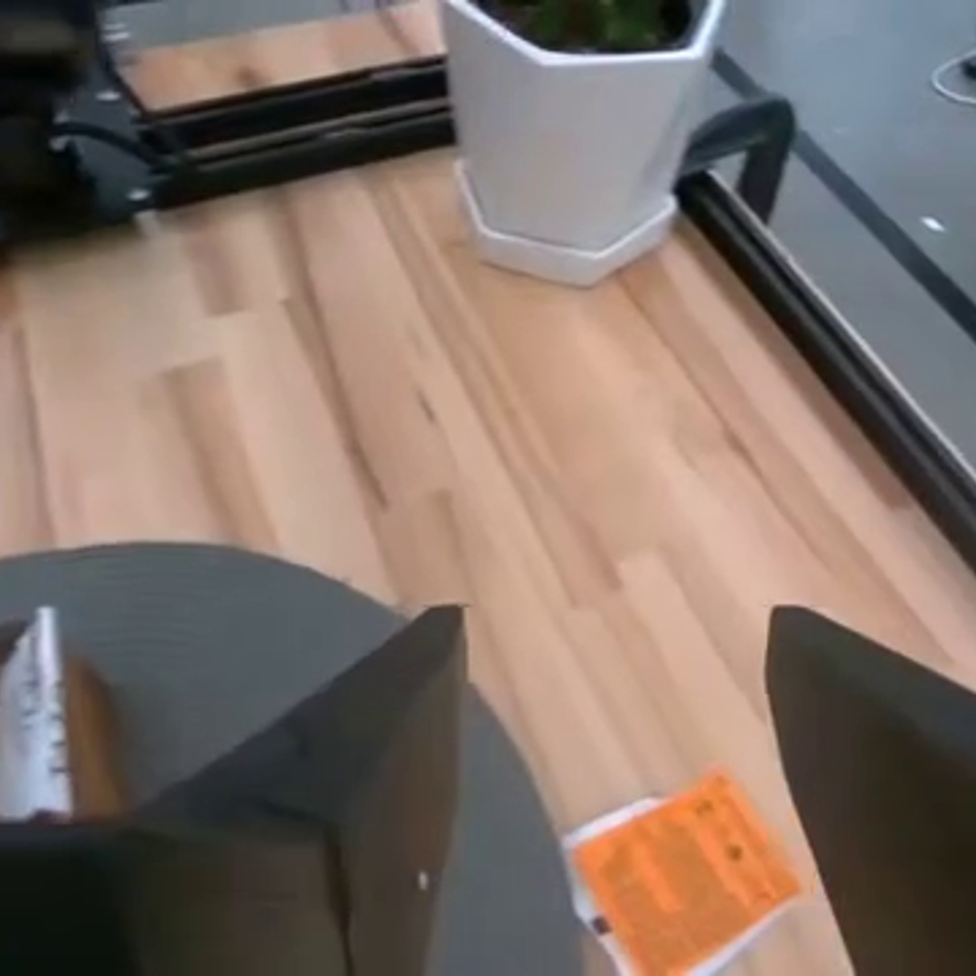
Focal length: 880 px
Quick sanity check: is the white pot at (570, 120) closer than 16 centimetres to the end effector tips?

no

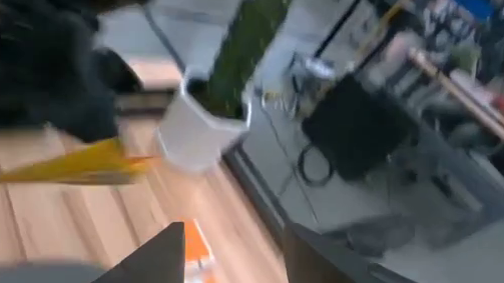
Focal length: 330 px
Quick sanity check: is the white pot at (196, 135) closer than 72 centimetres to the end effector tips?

yes

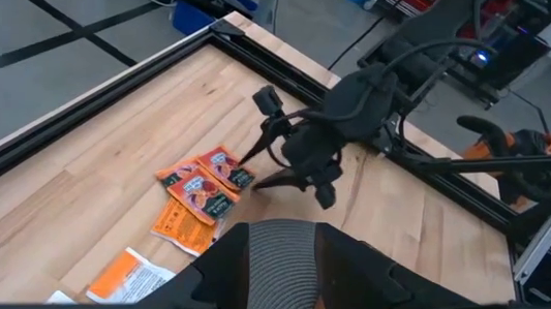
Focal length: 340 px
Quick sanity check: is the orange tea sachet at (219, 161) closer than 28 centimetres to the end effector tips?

no

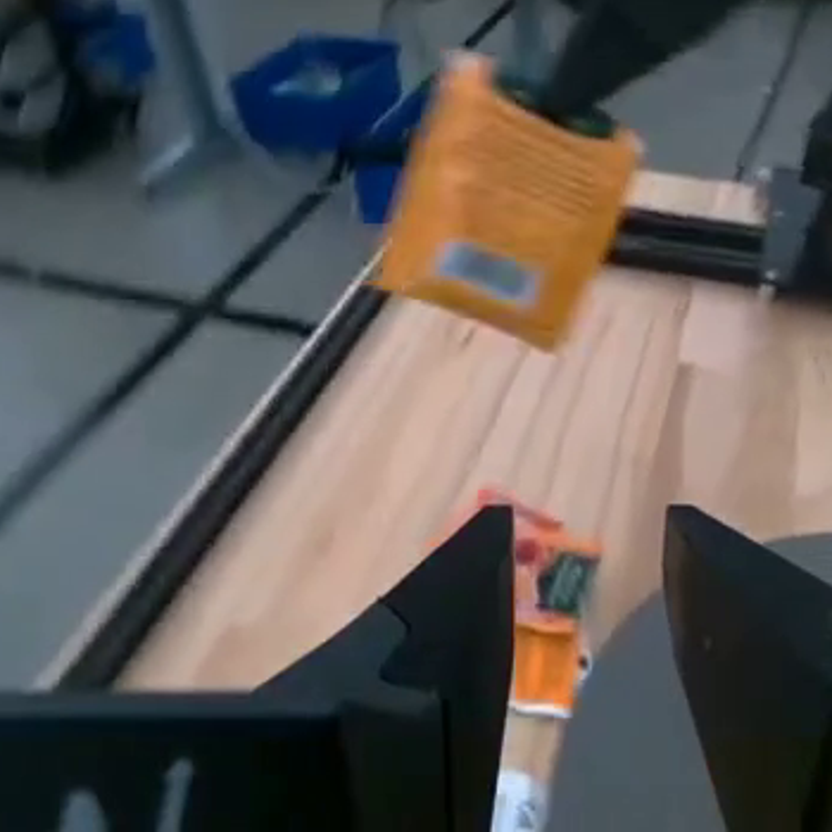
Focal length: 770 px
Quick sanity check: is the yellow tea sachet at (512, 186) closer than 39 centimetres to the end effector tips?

yes

